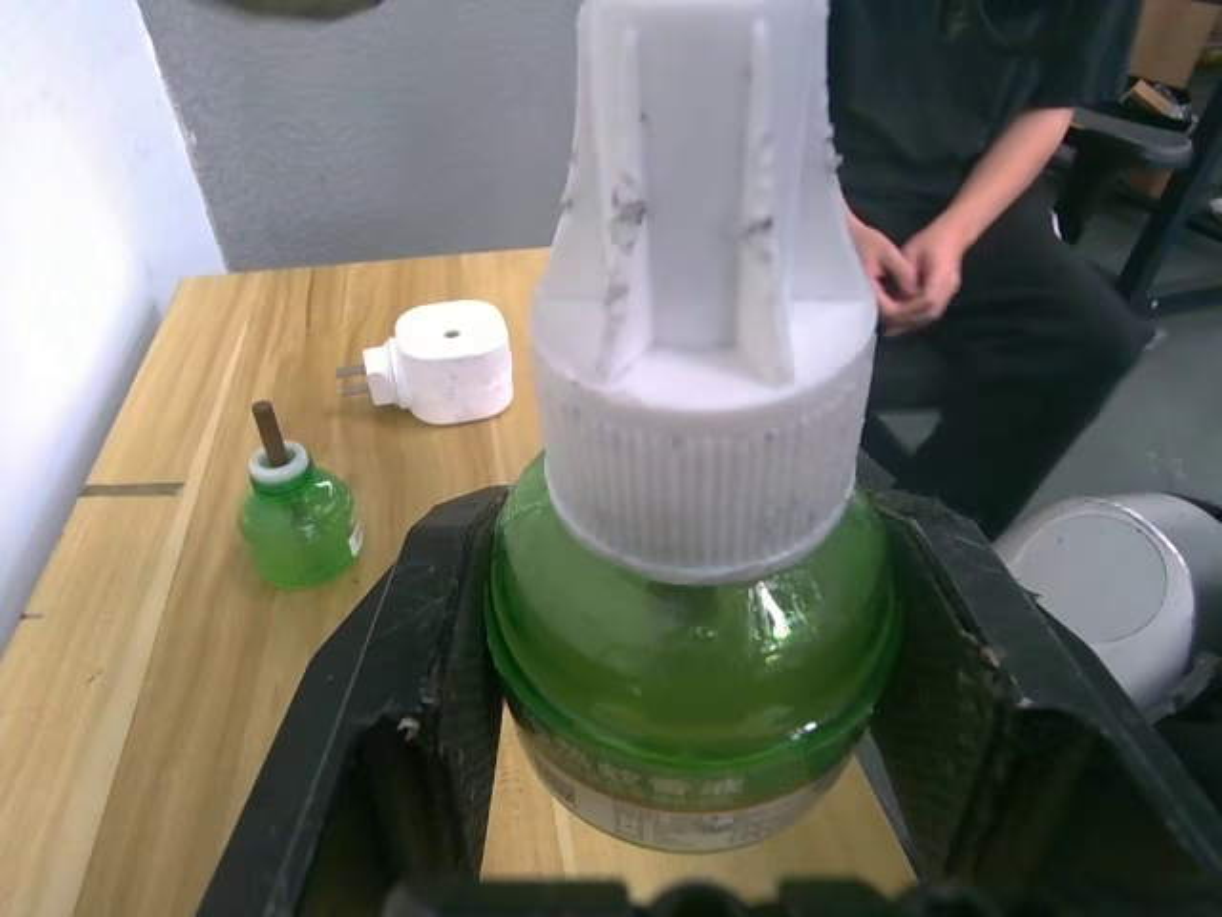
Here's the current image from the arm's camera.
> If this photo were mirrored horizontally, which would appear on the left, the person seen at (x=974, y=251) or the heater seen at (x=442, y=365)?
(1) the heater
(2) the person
2
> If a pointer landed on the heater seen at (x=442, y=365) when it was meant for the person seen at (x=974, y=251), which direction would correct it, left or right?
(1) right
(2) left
1
